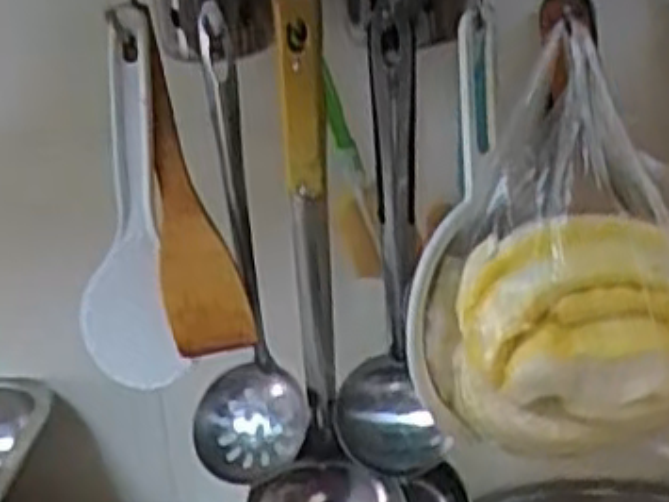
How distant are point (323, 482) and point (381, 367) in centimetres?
7.8

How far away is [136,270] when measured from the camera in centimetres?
64.0

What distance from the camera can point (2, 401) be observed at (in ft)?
2.761

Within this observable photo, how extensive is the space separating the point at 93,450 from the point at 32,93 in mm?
283

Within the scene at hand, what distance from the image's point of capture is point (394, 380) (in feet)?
2.132

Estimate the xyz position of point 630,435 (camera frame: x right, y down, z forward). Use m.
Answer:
(0.147, 0.091, 0.579)

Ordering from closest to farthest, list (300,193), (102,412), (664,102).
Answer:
(300,193) → (664,102) → (102,412)

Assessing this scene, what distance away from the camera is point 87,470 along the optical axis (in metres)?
0.870

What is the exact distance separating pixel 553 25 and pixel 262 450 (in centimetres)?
28.9

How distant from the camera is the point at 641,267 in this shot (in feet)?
1.784

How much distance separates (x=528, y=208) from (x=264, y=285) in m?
0.251

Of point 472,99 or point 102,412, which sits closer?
point 472,99

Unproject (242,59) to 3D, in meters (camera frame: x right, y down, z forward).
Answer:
(-0.050, -0.103, 0.630)

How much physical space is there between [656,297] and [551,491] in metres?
0.306

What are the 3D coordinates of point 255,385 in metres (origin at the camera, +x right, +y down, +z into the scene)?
(-0.047, 0.080, 0.690)

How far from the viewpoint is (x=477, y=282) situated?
56.1 centimetres

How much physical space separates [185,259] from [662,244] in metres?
0.256

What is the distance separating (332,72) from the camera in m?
0.624

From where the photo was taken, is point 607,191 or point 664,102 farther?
point 664,102

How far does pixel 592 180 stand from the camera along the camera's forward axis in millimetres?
549

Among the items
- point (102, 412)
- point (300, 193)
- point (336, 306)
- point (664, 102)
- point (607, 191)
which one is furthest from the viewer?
point (102, 412)

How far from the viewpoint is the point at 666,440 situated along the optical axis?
85.5 centimetres

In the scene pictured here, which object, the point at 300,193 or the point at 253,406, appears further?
the point at 253,406
